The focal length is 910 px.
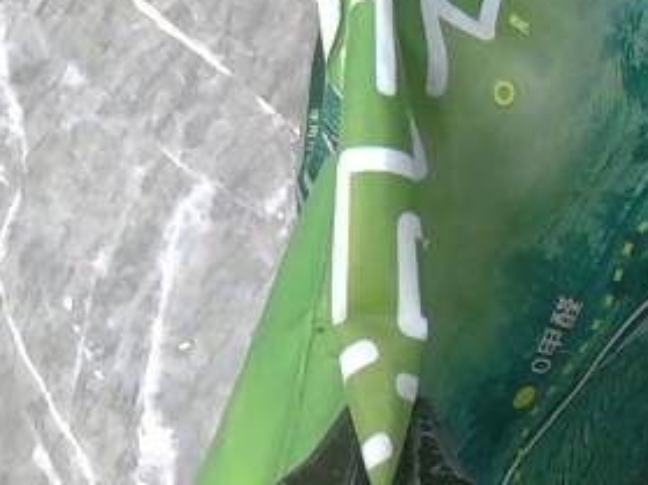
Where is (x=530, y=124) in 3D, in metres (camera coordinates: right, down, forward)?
(0.032, -0.018, 0.140)

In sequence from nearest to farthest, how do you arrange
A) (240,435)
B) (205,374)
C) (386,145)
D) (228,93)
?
(386,145) < (240,435) < (205,374) < (228,93)

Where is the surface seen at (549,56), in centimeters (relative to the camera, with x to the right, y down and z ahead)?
(3.6, -2.9, 14.2)

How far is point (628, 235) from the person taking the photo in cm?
15.4

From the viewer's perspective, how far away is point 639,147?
0.15m

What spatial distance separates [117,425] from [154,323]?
0.04 meters

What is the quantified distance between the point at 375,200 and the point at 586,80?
0.05 m

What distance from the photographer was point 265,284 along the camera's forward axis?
31.8cm

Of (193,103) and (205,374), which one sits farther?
(193,103)

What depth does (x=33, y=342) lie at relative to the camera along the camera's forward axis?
0.34m

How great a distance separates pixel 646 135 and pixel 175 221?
8.35 inches

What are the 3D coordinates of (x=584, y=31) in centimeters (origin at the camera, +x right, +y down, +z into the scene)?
(4.2, -3.4, 14.6)

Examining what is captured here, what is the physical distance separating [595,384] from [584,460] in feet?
0.05

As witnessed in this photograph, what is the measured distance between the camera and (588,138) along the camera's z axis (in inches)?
5.74

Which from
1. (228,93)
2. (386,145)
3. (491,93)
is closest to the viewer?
(386,145)

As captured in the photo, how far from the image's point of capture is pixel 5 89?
0.37 meters

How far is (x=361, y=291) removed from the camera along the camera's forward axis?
10.9 centimetres

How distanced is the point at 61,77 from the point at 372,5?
267 mm

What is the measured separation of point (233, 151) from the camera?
13.11 inches

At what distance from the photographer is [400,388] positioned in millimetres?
105

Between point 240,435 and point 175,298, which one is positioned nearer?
point 240,435

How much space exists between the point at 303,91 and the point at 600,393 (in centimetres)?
19.3

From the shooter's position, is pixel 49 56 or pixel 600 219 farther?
pixel 49 56
